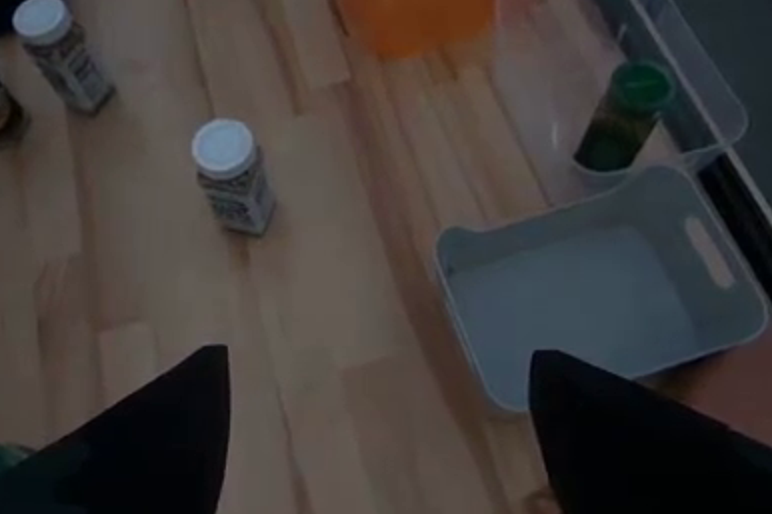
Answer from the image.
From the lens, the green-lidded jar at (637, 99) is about 45.9 cm away.
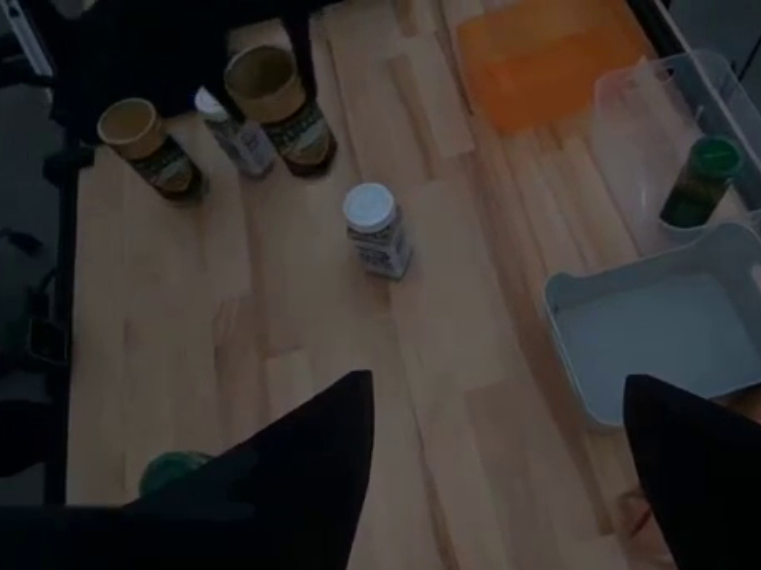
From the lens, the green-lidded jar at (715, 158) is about 46.1 cm away.
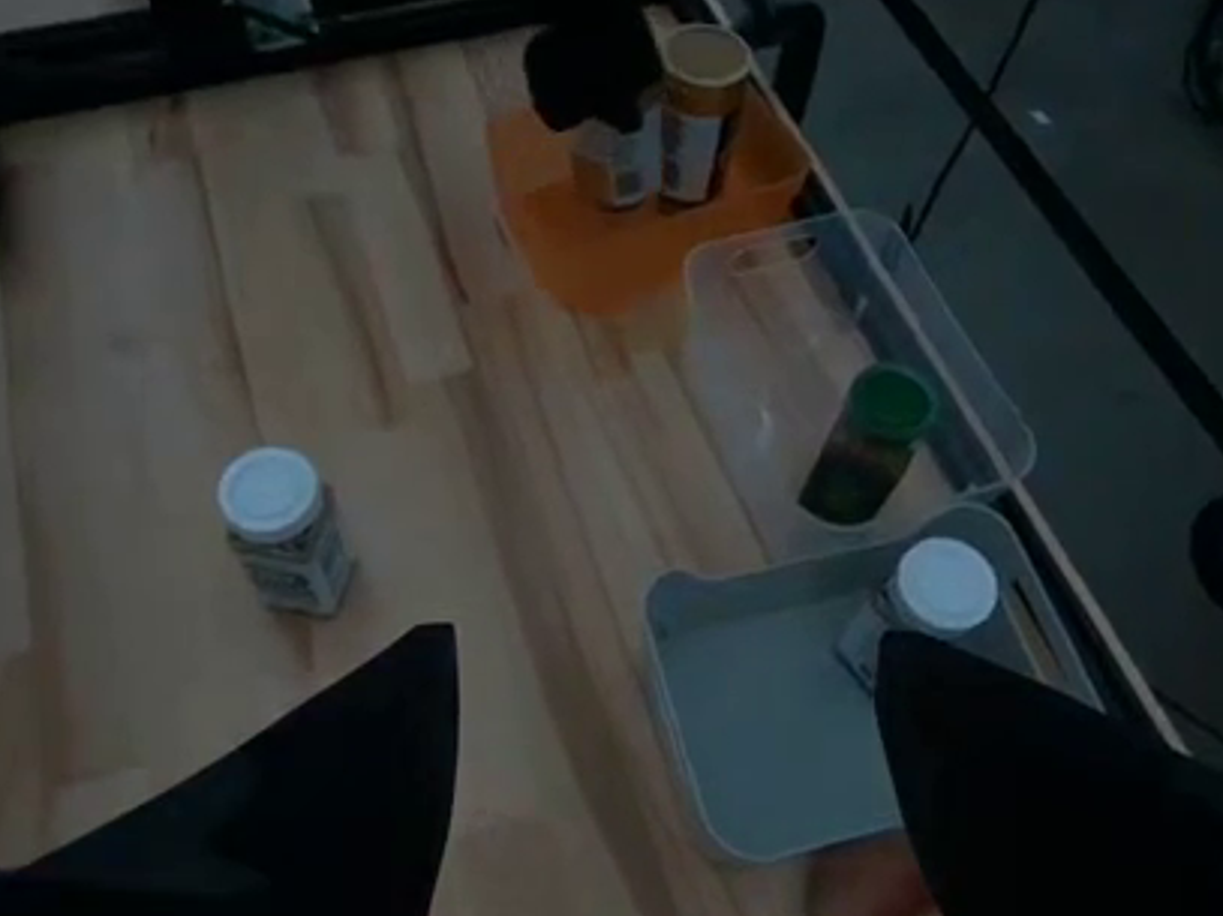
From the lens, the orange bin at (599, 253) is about 62.5 cm away.
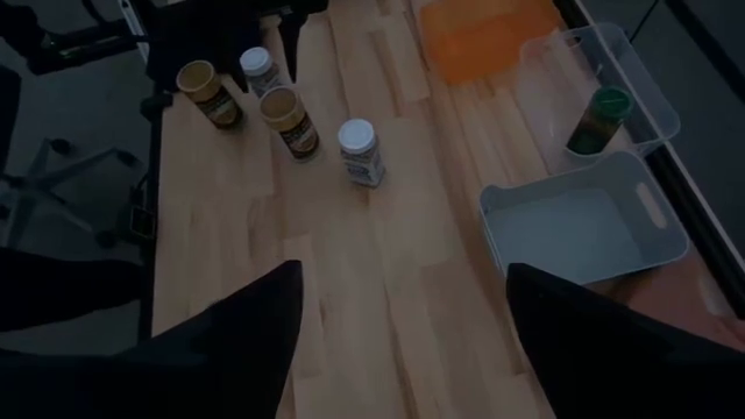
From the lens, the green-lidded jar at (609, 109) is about 43.8 cm away.
